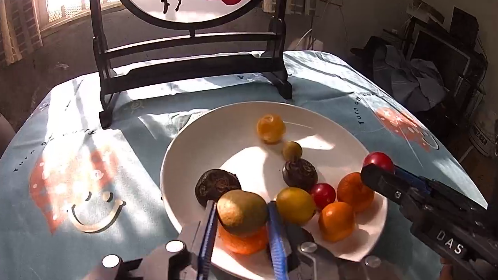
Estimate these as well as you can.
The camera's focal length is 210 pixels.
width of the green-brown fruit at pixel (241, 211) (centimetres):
3
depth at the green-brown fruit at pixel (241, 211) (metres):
0.11
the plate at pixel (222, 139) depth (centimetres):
28
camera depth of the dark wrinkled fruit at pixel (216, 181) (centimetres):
20
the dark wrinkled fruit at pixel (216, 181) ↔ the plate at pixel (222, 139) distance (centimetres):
9
